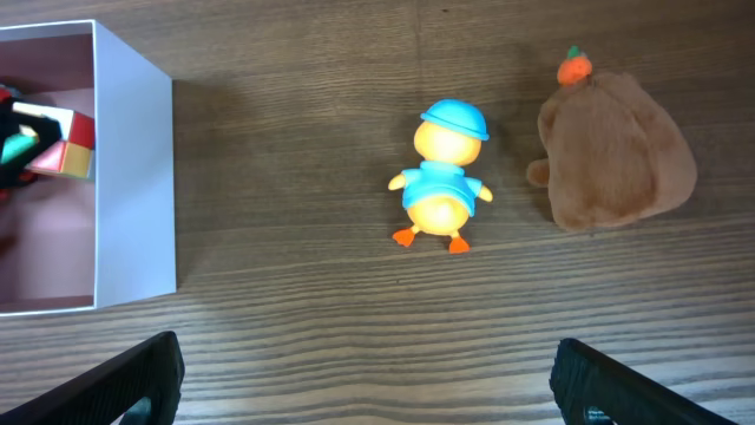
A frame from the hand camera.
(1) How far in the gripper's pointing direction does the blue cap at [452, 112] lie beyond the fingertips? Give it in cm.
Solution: 21.3 centimetres from the fingertips.
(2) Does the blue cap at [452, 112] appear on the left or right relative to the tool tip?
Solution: The blue cap at [452, 112]? right.
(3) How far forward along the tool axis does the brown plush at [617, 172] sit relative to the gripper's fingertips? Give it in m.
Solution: Approx. 0.161 metres.
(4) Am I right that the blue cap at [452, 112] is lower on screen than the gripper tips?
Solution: No.
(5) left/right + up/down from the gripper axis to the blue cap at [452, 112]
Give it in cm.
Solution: Move the gripper 5.6 centimetres to the right and 2.1 centimetres up.
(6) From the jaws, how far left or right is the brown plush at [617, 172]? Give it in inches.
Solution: 6.1 inches to the right, roughly.
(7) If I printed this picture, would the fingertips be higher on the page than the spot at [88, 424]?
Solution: Yes.
